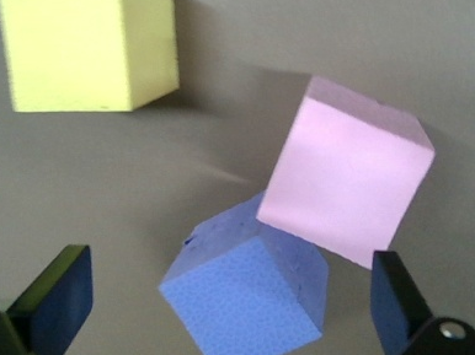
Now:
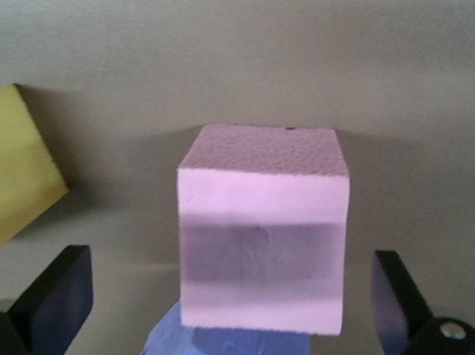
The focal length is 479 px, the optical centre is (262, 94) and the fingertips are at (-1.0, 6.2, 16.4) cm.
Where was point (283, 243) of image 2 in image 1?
[361, 184]
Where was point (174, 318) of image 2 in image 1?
[230, 218]
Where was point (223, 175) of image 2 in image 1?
[338, 114]
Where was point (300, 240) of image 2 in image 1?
[376, 186]
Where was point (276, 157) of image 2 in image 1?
[377, 119]
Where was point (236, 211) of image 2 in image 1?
[336, 146]
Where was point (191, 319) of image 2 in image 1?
[265, 216]
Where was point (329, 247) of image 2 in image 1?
[395, 200]
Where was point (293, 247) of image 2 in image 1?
[367, 190]
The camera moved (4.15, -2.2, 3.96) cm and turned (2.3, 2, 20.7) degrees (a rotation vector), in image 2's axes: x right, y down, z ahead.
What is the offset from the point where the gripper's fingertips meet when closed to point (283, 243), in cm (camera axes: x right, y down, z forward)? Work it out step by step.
Same point in image 1: (361, 184)
Lens distortion: small
With the camera's turn undone = (361, 184) rotated by (-2.3, -2, -20.7) degrees = (373, 165)
Disparity in x = 373 - 283 = 90 px
Pixels from centre = 373 - 262 = 111 px
Depth = (focal length * move right - pixels from centre * move ahead) / disparity = (479 * 4.15 - 111 * 3.96) / 90 = (1987.85 - 439.56) / 90 = 1548.29 / 90 = 17.2 cm
Right of the camera = (x - centre x) * depth / focal length = (283 - 262) * 17.2 / 479 = 0.8 cm
Down from the camera = (y - centre y) * depth / focal length = (243 - 94) * 17.2 / 479 = 5.4 cm
From the fingertips = (right, down, depth) - fingertips = (0.8, 5.4, 17.2) - (-1.0, 6.2, 16.4) = (1.8, -0.8, 0.8) cm
Would closing now pinch that exact spot? maybe
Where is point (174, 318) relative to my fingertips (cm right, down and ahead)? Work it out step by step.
Same point in image 1: (230, 218)
Lens distortion: small
With the camera's turn undone = (230, 218) rotated by (-2.3, -2, -20.7) degrees = (263, 245)
Disparity in x = 263 - 174 = 89 px
Pixels from centre = 263 - 262 = 1 px
Depth = (focal length * move right - pixels from centre * move ahead) / disparity = (479 * 4.15 - 1 * 3.96) / 89 = (1987.85 - 3.96) / 89 = 1983.89 / 89 = 22.3 cm
Right of the camera ≈ -4.2 cm
Down from the camera ≈ 10.6 cm
From the fingertips = (right, down, depth) - fingertips = (-4.2, 10.6, 22.3) - (-1.0, 6.2, 16.4) = (-3.2, 4.4, 5.9) cm
Would closing now pinch that exact spot? no
